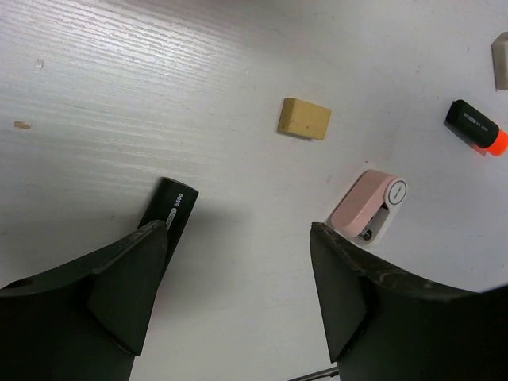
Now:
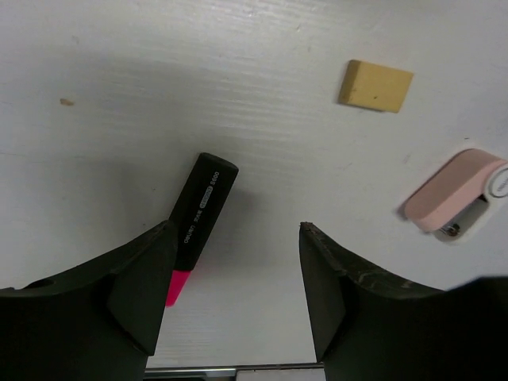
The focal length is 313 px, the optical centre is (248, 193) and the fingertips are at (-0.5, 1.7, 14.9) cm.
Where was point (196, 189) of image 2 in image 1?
[161, 211]
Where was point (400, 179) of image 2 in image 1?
[325, 196]
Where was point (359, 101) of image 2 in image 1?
[296, 130]
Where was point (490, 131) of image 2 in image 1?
[381, 155]
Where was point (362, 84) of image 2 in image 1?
[297, 116]
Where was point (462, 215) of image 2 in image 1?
[372, 222]
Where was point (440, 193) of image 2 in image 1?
[355, 205]
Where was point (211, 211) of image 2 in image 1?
[174, 234]
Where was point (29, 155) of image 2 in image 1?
out of view
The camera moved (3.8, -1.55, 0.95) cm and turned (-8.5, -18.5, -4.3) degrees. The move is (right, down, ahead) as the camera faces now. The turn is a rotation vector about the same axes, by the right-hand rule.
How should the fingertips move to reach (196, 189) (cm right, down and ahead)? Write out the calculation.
Same point in image 1: (161, 211)
Lens distortion: small
Without the rotation = (161, 211) rotated by (8.5, 18.5, 4.3) degrees = (265, 162)
Shift in x = 265 − 196 = 69 px
Pixels from centre = 265 − 248 = 17 px
Depth = (focal length × move right − pixels from centre × move ahead) / shift = (313 × 3.8 − 17 × 0.95) / 69 = (1189.4 − 16.15) / 69 = 1173.25 / 69 = 17.0 cm
Right of the camera = (x − centre x) × depth / focal length = (196 − 248) × 17.0 / 313 = -2.8 cm
Down from the camera = (y − centre y) × depth / focal length = (189 − 193) × 17.0 / 313 = -0.2 cm
From the fingertips = (right, down, depth) − fingertips = (-2.8, -0.2, 17.0) − (-0.5, 1.7, 14.9) = (-2.3, -1.9, 2.1) cm
Between the fingers? no
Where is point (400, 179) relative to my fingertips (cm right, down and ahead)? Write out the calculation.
Same point in image 1: (325, 196)
Lens distortion: small
Without the rotation = (325, 196) rotated by (8.5, 18.5, 4.3) degrees = (449, 157)
Shift in x = 449 − 400 = 49 px
Pixels from centre = 449 − 248 = 201 px
Depth = (focal length × move right − pixels from centre × move ahead) / shift = (313 × 3.8 − 201 × 0.95) / 49 = (1189.4 − 190.95) / 49 = 998.45 / 49 = 20.4 cm
Right of the camera = (x − centre x) × depth / focal length = (400 − 248) × 20.4 / 313 = 9.9 cm
Down from the camera = (y − centre y) × depth / focal length = (179 − 193) × 20.4 / 313 = -0.9 cm
From the fingertips = (right, down, depth) − fingertips = (9.9, -0.9, 20.4) − (-0.5, 1.7, 14.9) = (10.4, -2.6, 5.5) cm
Between the fingers? no
